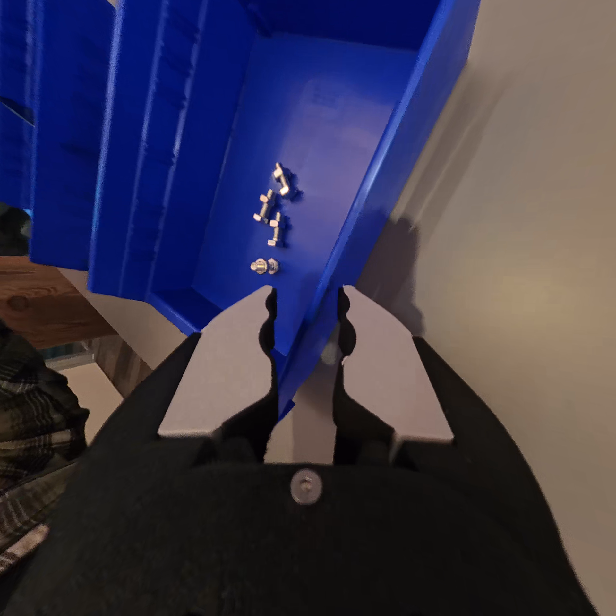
(1) Straight-line distance, pixel [544, 407] to pixel [584, 235]? (Unit: cm) Just the number.
Solution: 11.0
(2) Say the depth of pixel [336, 594]. (Unit: cm) Just the number.
Solution: 3.8
(3) Which of pixel [404, 145] and pixel [240, 145] is at the greater distance from the camera?
Solution: pixel [240, 145]
(4) What depth does the camera see pixel [584, 243] at? (Unit: cm) Just the number.
Solution: 15.3
(5) What's the camera depth reading for pixel [544, 407]? (Unit: cm) Just the number.
Solution: 17.1
(6) Pixel [584, 243] from pixel [240, 145], distance? (Unit: cm) Just the number.
Solution: 28.4
